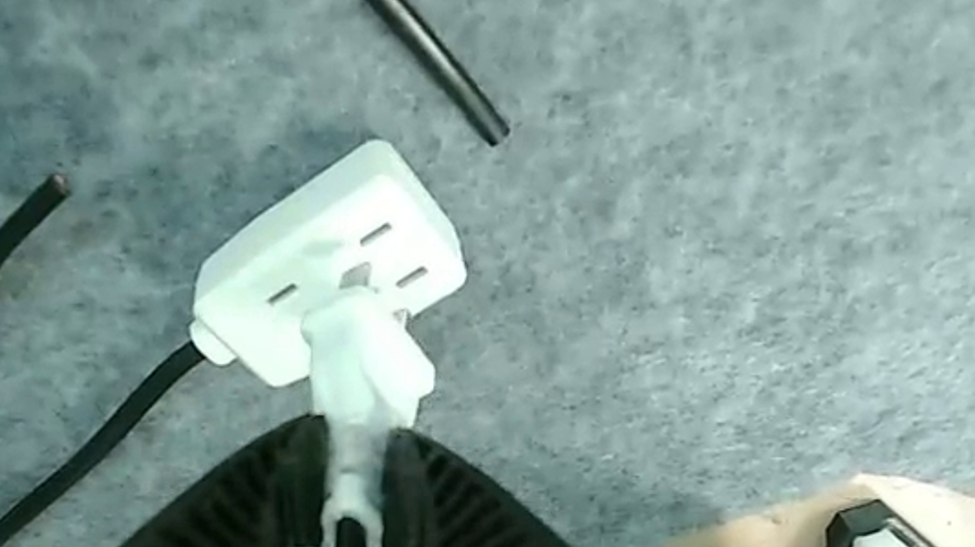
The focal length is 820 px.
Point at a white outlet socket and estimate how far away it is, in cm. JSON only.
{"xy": [363, 225], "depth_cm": 14.8}
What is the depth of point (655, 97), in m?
0.16
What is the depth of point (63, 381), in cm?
18.3
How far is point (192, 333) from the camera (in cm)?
17.1
